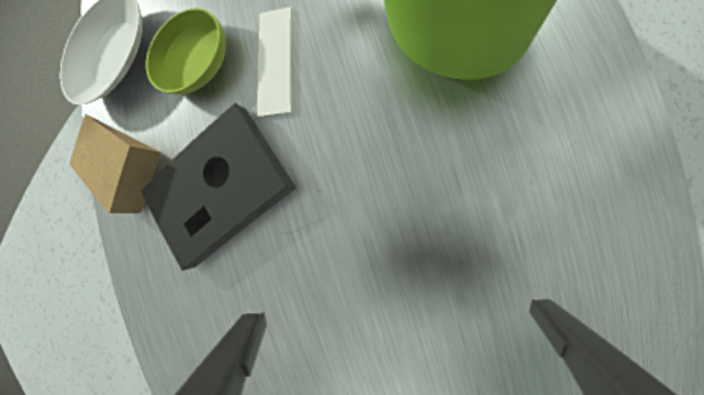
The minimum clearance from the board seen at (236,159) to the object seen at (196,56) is 2.8 cm.
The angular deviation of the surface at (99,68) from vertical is 89 degrees.
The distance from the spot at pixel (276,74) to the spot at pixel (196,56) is 6.2 cm.
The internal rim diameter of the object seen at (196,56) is 5.5 cm.
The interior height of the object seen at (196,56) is 1.4 cm.
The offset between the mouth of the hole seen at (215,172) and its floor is 1.1 cm.
